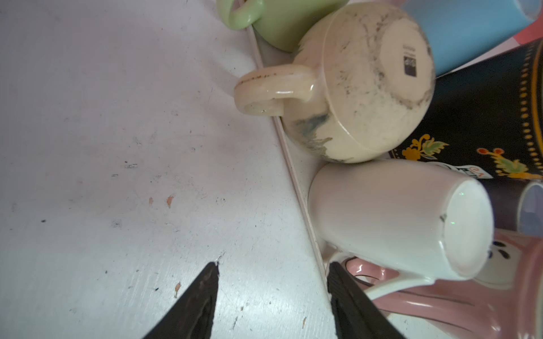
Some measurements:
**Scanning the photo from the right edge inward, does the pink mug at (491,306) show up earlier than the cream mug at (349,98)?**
yes

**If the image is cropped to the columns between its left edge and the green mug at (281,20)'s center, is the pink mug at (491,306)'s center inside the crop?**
no

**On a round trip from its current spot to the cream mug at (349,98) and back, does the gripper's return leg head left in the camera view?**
yes

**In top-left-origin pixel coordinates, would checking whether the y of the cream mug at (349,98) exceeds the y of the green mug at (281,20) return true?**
yes

